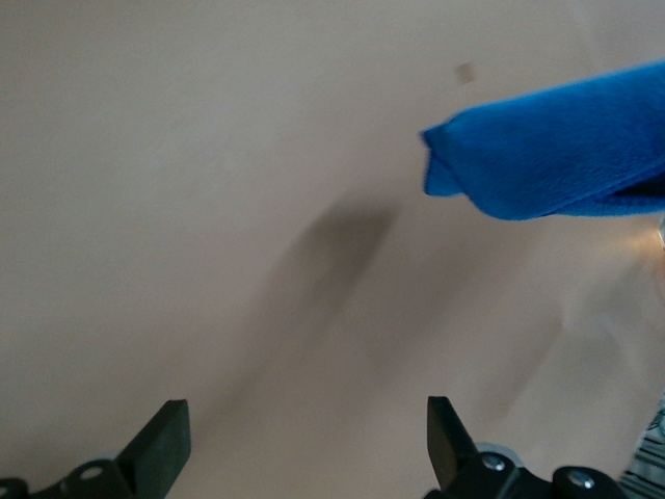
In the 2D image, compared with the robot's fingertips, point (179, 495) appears lower.
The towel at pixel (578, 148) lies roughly 21.7 centimetres from the fingertips.
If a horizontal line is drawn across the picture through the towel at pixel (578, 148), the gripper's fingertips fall below it.
